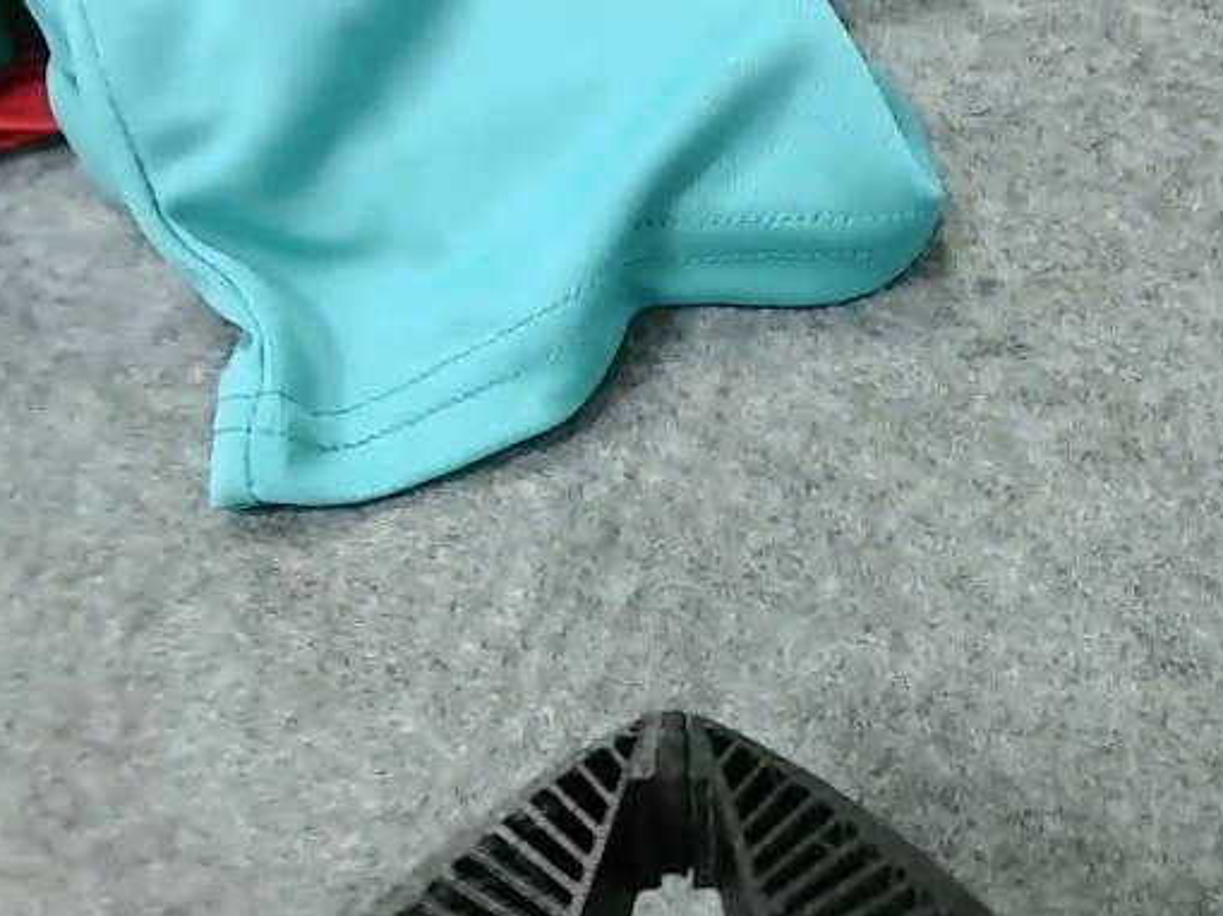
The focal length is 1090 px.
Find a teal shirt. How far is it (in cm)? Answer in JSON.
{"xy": [521, 193], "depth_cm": 19.4}
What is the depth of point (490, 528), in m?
0.188
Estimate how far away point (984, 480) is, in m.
0.184
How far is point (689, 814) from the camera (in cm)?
12.2
